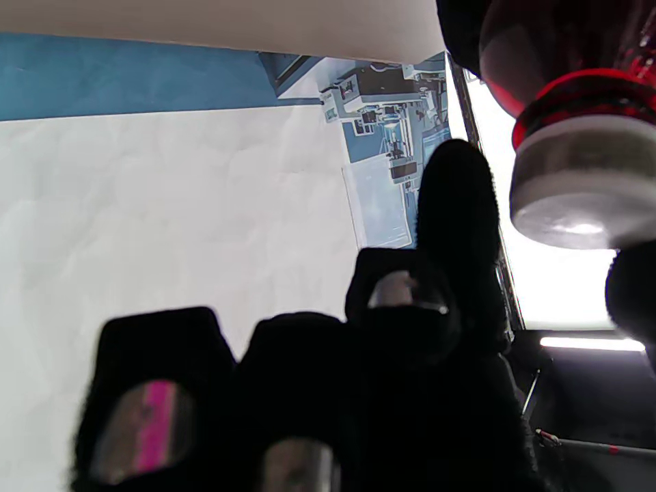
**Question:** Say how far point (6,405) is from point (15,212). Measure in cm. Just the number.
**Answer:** 21

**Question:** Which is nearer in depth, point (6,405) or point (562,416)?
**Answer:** point (6,405)

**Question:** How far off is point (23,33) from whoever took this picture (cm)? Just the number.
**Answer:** 39

